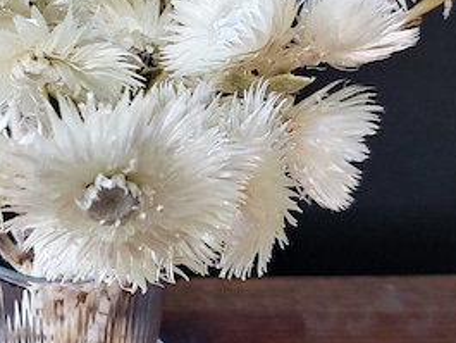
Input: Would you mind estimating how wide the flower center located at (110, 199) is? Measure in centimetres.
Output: Best guess: 1.8 centimetres.
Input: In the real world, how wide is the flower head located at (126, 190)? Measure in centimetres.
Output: I'd put it at 6.5 centimetres.
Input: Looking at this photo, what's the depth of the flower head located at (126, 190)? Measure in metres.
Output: Looks like 0.386 metres.
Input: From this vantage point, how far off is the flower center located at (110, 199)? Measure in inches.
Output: Roughly 15.2 inches from the viewpoint.
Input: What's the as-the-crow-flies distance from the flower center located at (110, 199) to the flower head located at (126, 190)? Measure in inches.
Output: It comes to 0.2 inches.
